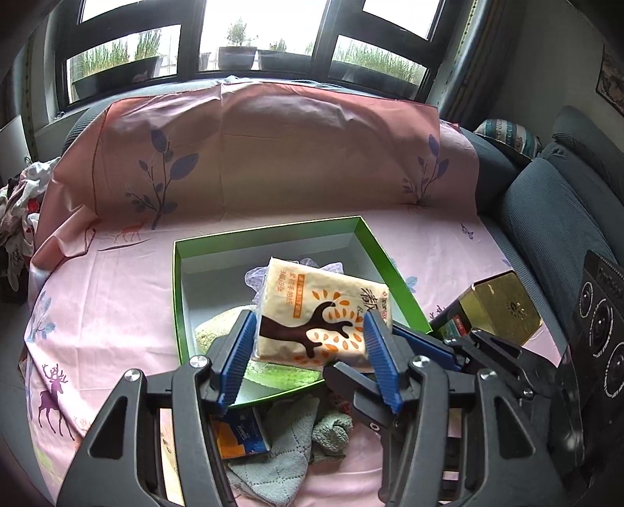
In this image, the depth of point [136, 346] is roughly 22.5 cm.
The segment joining the gold-lidded tin near [503, 308] and the cream tissue pack near [320, 312] has a length of 22.5 cm.
Point [252, 437] sits 17.3 cm from the camera.
Measured from the camera, the blue-orange packet near [238, 433] is 17.5 cm away.
Of the cream tissue pack near [320, 312] and the gold-lidded tin near [503, 308], the more distant from the viewpoint is the gold-lidded tin.
Looking at the grey cloth near [281, 449] and the green box near [179, 296], the camera sits closer to the grey cloth.
For point [461, 277] versus point [182, 329], closer to the camera is point [182, 329].
Weighing point [457, 204] against point [303, 460] for camera distance, the nearer is point [303, 460].
